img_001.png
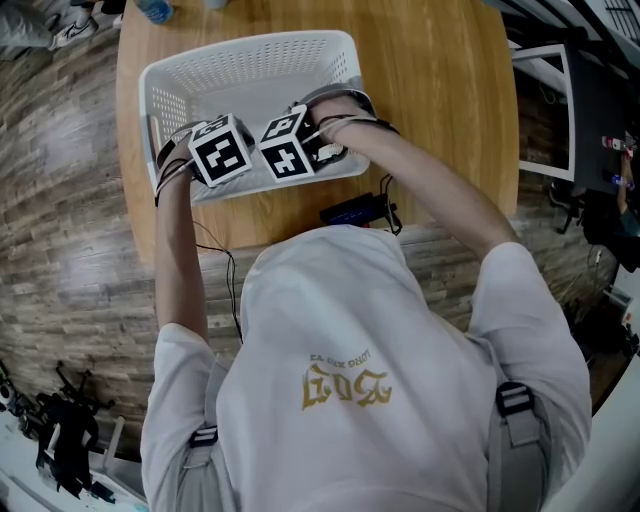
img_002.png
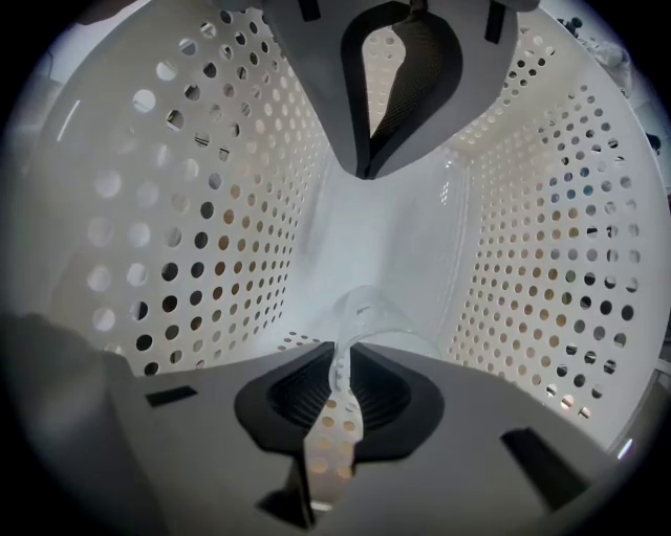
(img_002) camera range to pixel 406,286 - 8.9 in
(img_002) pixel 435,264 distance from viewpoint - 8.6 in
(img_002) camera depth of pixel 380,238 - 8.6 in
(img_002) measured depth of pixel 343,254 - 8.7 in
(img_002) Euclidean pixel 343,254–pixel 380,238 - 2.3 in
